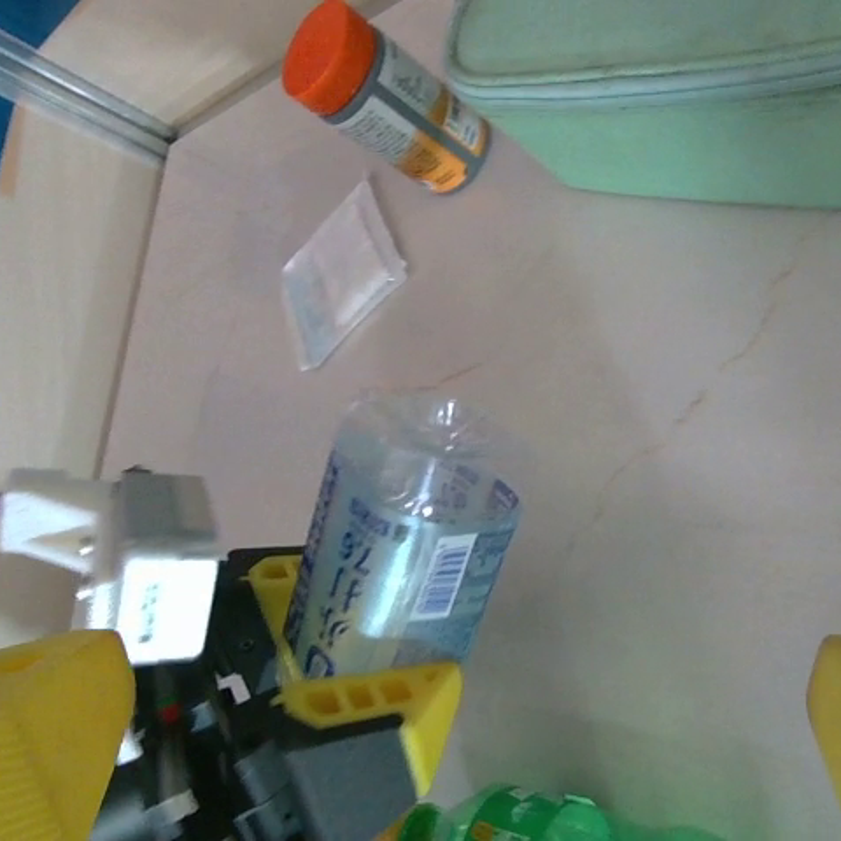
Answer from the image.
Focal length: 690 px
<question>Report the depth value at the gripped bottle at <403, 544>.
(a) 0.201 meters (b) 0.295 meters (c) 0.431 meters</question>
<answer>(a)</answer>
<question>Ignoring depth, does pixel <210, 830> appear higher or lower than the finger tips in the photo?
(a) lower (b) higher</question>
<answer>(a)</answer>
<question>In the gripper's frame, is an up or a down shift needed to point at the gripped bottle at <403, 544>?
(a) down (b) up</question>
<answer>(a)</answer>
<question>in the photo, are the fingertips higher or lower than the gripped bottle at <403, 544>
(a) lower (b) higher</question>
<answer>(a)</answer>
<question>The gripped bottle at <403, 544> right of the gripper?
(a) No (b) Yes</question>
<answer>(a)</answer>
